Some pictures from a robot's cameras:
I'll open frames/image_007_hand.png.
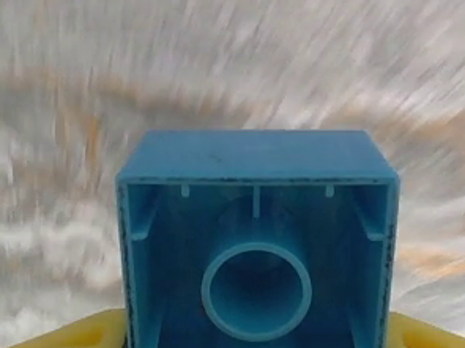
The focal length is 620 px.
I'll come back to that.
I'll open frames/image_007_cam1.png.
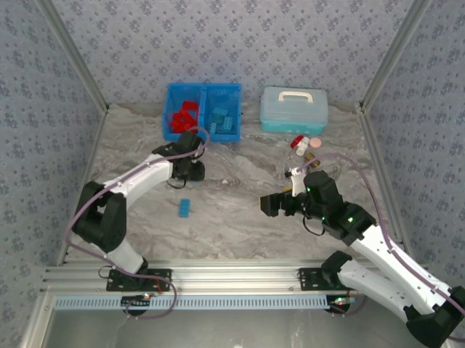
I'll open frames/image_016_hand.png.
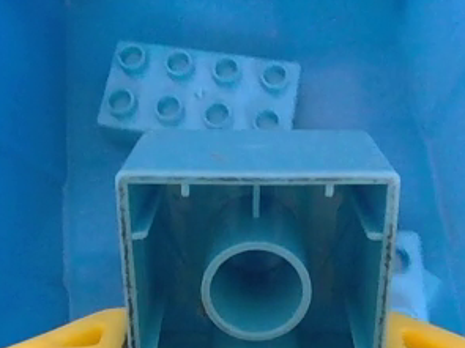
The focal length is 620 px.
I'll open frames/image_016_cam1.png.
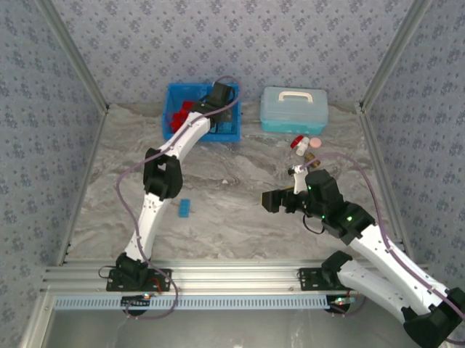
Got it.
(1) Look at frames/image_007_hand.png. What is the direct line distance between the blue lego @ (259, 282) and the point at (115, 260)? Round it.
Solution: 10 centimeters.
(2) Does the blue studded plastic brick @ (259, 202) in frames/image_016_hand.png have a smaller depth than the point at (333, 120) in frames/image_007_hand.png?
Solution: Yes.
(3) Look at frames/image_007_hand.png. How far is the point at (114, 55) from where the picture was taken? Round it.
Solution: 16 centimeters.
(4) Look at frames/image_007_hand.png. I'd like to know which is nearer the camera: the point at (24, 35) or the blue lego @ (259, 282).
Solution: The blue lego @ (259, 282).
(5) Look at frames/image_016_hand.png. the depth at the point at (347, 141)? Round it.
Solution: 8 centimeters.
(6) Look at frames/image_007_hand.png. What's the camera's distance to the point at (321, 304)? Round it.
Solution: 8 centimeters.
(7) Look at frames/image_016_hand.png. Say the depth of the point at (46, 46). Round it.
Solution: 21 centimeters.
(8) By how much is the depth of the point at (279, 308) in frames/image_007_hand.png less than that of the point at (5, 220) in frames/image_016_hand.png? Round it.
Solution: 9 centimeters.
